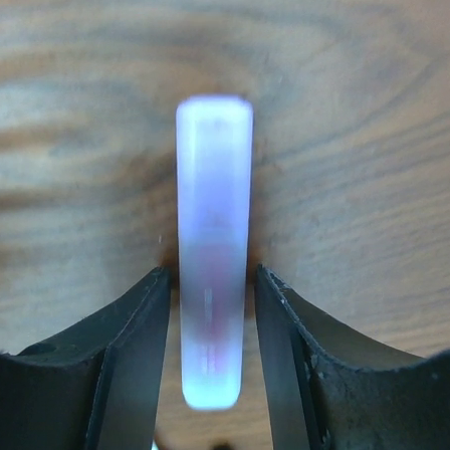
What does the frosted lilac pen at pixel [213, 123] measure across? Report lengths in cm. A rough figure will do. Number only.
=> 2
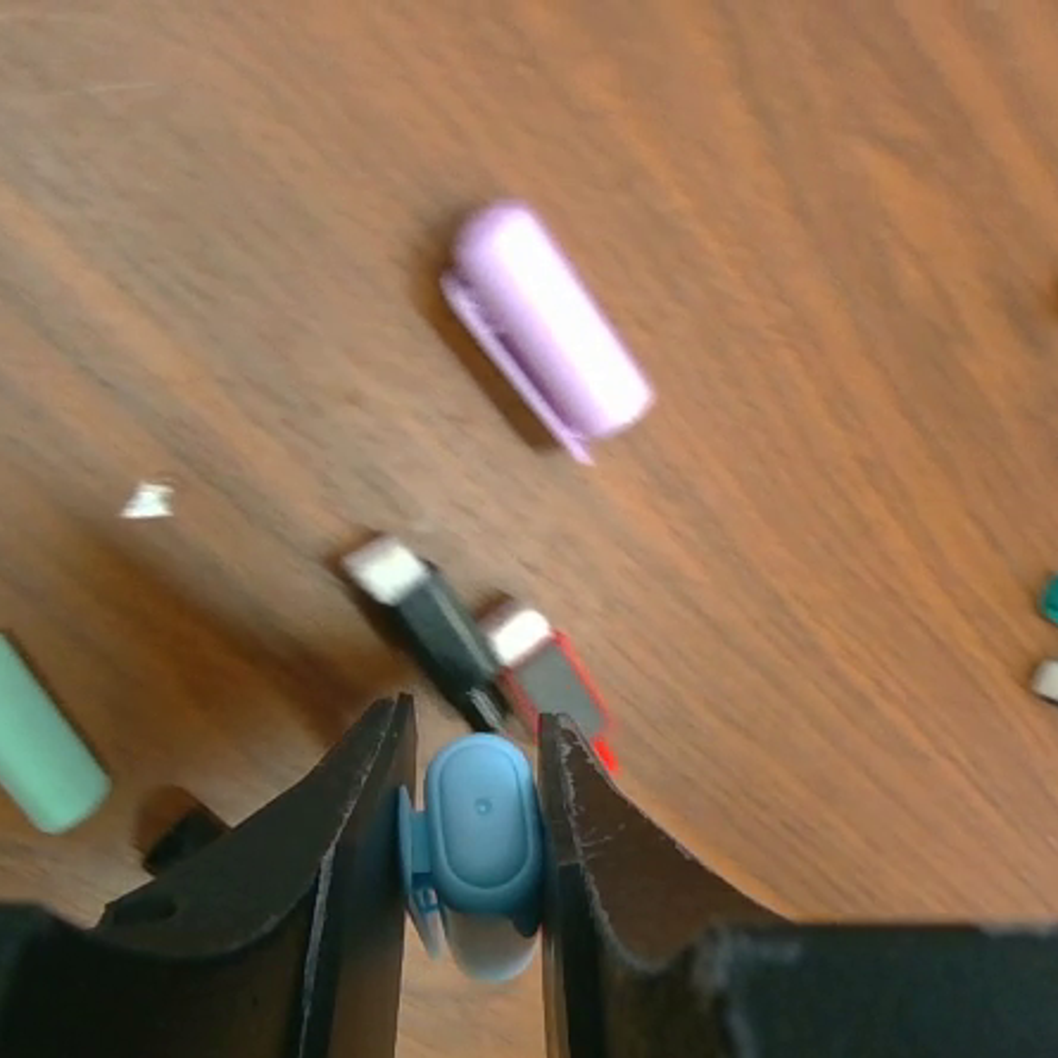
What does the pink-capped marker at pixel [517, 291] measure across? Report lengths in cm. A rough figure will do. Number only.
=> 2
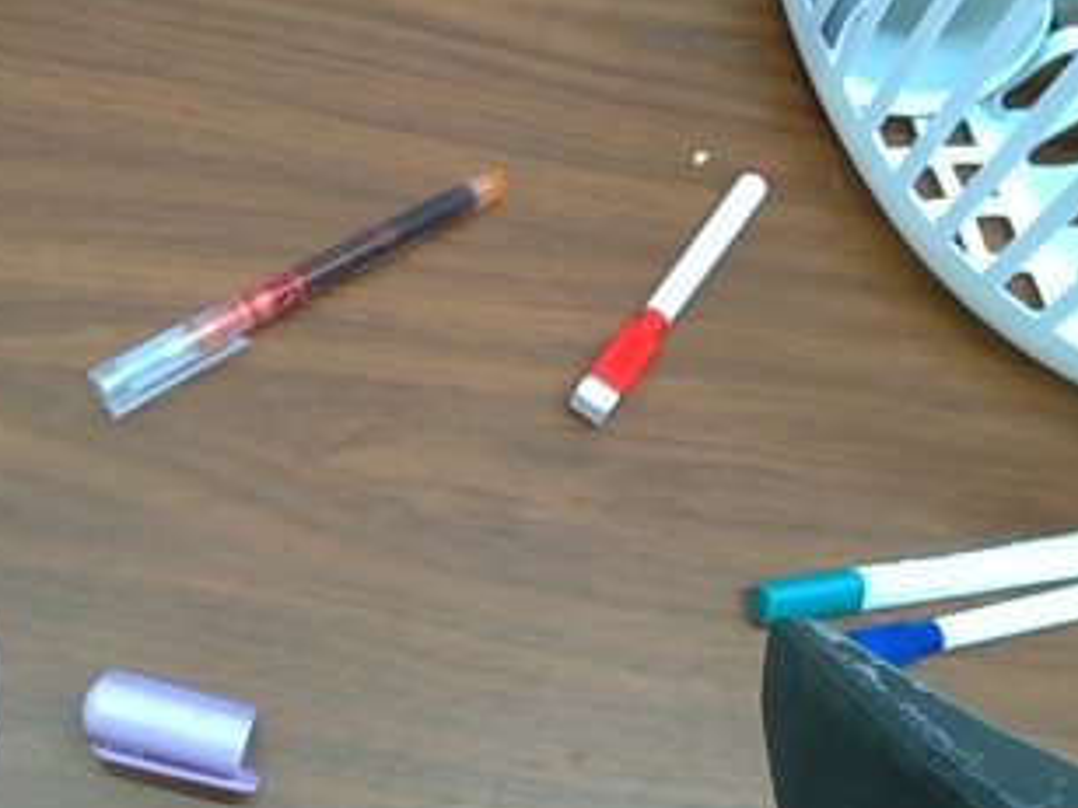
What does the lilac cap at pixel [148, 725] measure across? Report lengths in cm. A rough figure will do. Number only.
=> 2
